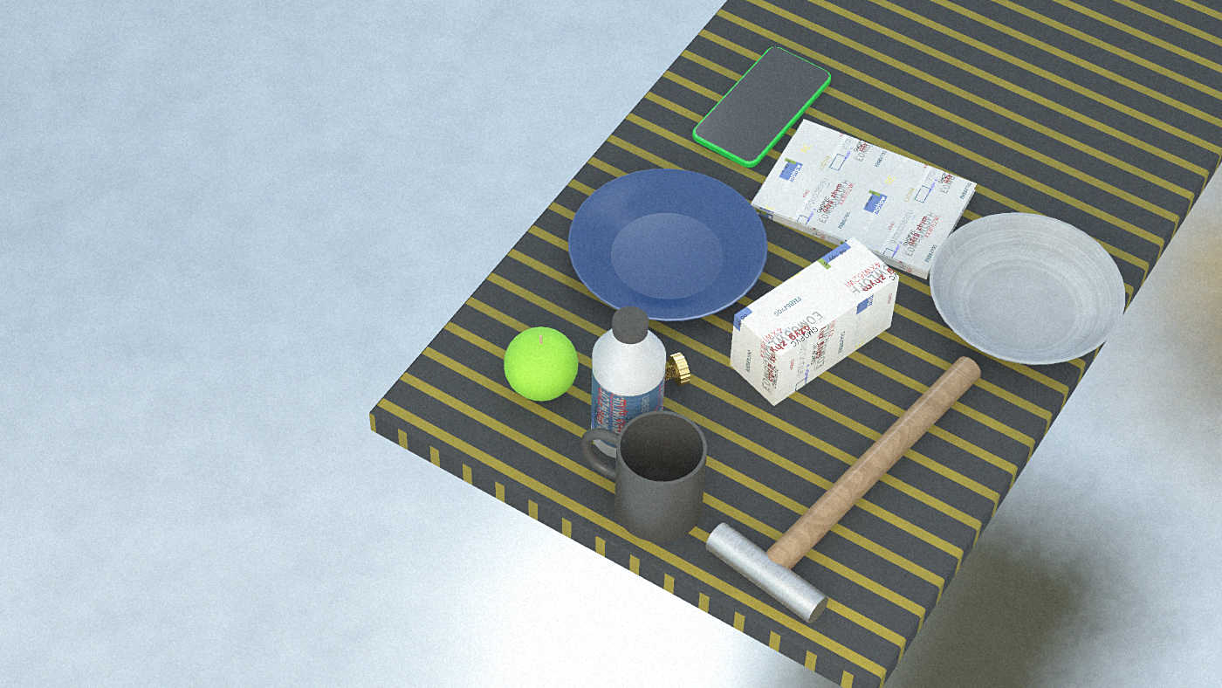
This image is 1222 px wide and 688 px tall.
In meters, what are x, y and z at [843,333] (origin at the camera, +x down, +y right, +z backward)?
(-0.009, 0.206, -2.134)

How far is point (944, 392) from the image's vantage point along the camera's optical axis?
83.30 inches

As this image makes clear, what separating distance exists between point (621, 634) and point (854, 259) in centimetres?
92.7

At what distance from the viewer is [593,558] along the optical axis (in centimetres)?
300.7

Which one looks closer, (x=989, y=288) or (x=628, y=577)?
(x=989, y=288)

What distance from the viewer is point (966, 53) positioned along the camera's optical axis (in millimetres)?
2406

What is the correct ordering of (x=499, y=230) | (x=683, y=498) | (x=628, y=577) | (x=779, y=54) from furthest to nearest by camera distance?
(x=499, y=230)
(x=628, y=577)
(x=779, y=54)
(x=683, y=498)

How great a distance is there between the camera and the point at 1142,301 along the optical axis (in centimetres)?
327.6

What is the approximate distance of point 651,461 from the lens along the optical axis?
2.074m

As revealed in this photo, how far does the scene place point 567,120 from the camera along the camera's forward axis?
11.360ft

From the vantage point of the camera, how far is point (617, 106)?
11.421 ft

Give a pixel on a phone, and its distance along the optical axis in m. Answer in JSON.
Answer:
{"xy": [761, 106], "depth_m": 2.345}

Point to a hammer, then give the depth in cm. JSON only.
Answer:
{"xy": [836, 501], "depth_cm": 204.3}

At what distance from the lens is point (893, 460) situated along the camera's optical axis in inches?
81.86

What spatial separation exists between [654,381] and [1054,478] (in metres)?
1.207

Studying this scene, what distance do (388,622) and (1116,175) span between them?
1.107 m

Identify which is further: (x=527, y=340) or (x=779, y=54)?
(x=779, y=54)

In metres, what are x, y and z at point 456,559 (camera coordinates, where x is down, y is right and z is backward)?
(0.268, -0.193, -3.002)

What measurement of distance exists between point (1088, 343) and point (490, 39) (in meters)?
1.592
